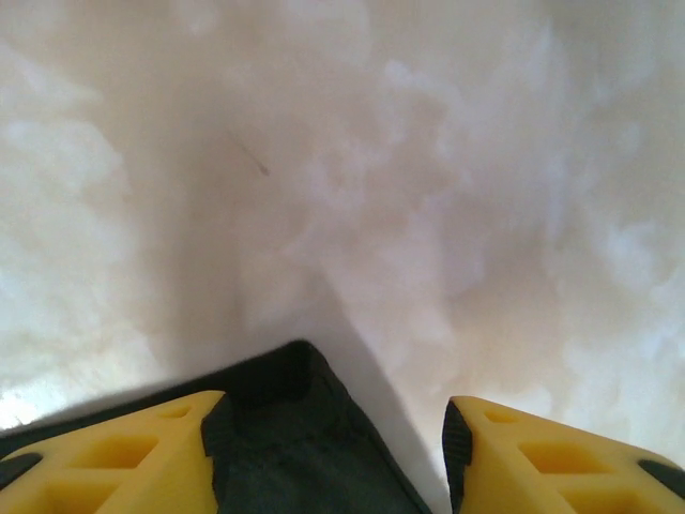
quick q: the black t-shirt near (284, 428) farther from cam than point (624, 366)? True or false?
false
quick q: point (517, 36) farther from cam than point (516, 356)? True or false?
false
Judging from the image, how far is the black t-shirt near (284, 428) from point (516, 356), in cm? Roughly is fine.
7 centimeters
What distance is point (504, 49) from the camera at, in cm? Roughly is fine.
10 centimeters
